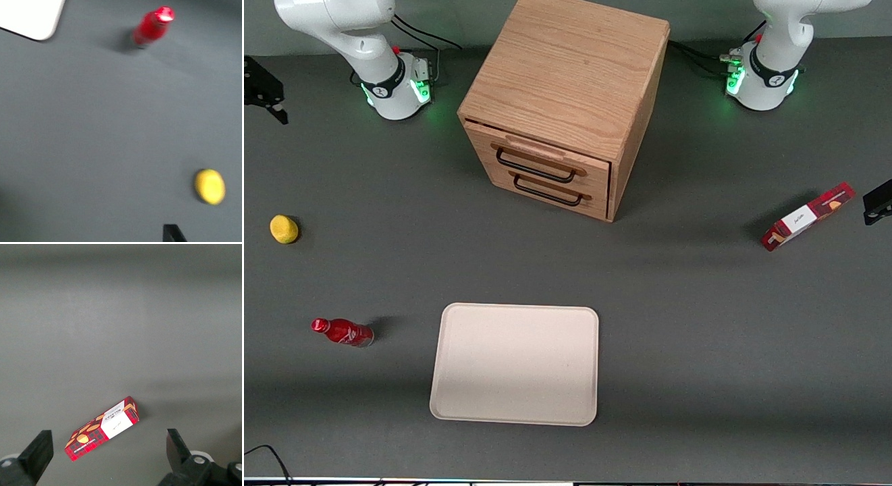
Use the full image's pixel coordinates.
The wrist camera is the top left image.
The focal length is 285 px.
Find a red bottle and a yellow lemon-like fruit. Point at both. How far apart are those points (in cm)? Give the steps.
Red bottle: pixel (153, 26), depth ≈ 50.3 cm
Yellow lemon-like fruit: pixel (211, 185), depth ≈ 65.0 cm
Offset across the image ≈ 35.2 cm
Depth offset = 65.0 - 50.3 = 14.7 cm
Straight-line distance = √(offset across the image² + depth offset²) = √(35.2² + 14.7²) = 38.1 cm
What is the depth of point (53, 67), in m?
0.65
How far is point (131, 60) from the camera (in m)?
0.65
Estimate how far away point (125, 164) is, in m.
0.68
